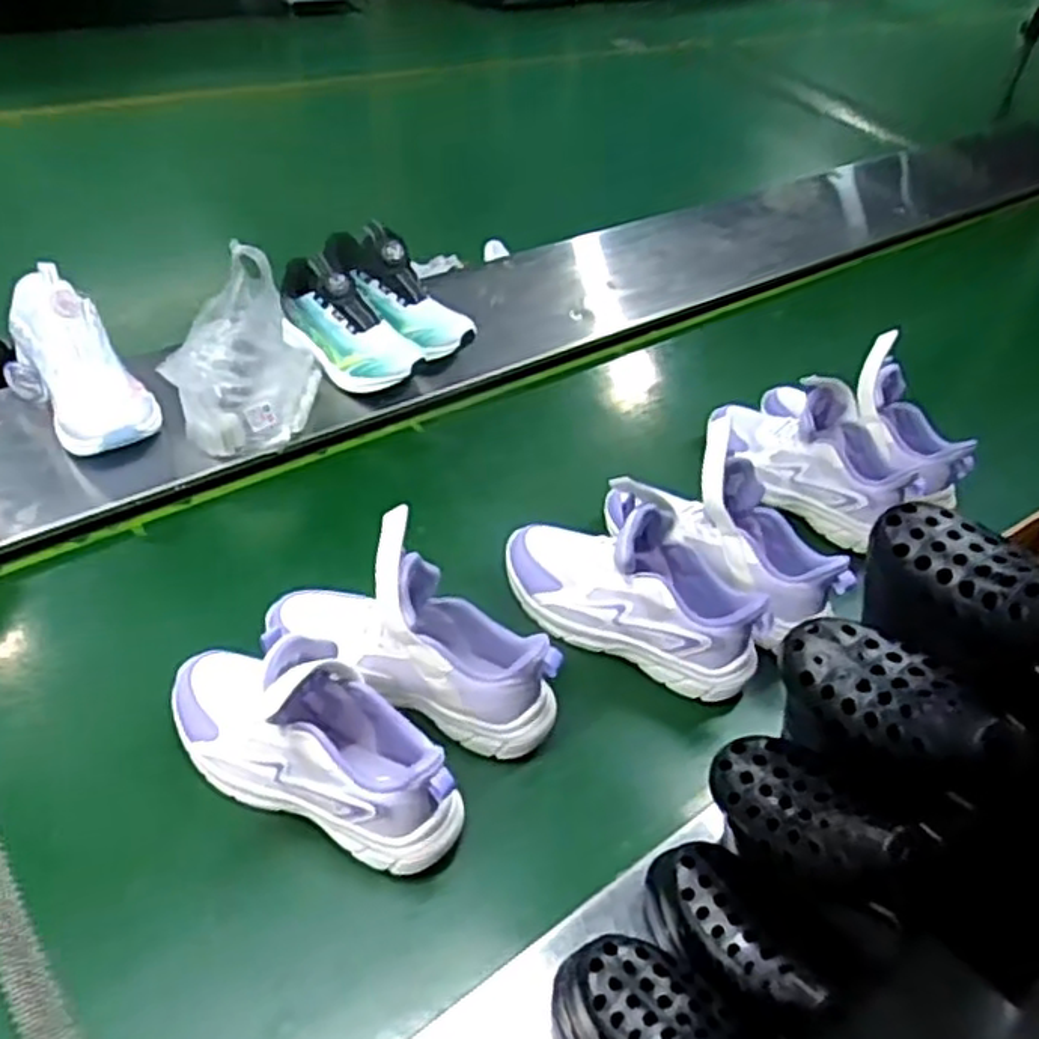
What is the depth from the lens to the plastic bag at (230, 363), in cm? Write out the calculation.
Opposite edges: (230, 243), (310, 412)
Real size across the line of sight ≈ 20.8 cm
Size in pixels = √((310 − 230)² + (412 − 243)²) = 187 px
Focal length ≈ 900 px
Depth = focal length × real size ÷ size in pixels = 900 × 20.8 ÷ 187 = 100.1 cm
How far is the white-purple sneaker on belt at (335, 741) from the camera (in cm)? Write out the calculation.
Opposite edges: (204, 651), (431, 867)
Real size across the line of sight ≈ 23.7 cm
Size in pixels = √((431 − 204)² + (867 − 651)²) = 313 px
Depth = focal length × real size ÷ size in pixels = 900 × 23.7 ÷ 313 = 68.1 cm
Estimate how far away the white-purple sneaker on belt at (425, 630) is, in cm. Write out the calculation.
Opposite edges: (321, 589), (506, 761)
Real size across the line of sight ≈ 20.8 cm
Size in pixels = √((506 − 321)² + (761 − 589)²) = 253 px
Depth = focal length × real size ÷ size in pixels = 900 × 20.8 ÷ 253 = 74.0 cm
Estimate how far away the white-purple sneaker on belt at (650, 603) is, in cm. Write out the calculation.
Opposite edges: (507, 540), (758, 657)
Real size across the line of sight ≈ 25.3 cm
Size in pixels = √((758 − 507)² + (657 − 540)²) = 277 px
Depth = focal length × real size ÷ size in pixels = 900 × 25.3 ÷ 277 = 82.2 cm
